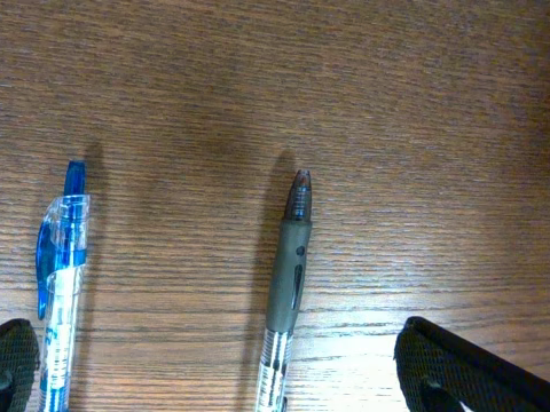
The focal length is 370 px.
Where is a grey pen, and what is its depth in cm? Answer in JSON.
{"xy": [289, 264], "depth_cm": 12.6}
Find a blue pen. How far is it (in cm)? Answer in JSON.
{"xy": [63, 232], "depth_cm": 11.7}
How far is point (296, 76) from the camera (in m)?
0.125
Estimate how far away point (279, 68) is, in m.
0.124
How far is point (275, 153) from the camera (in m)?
0.129
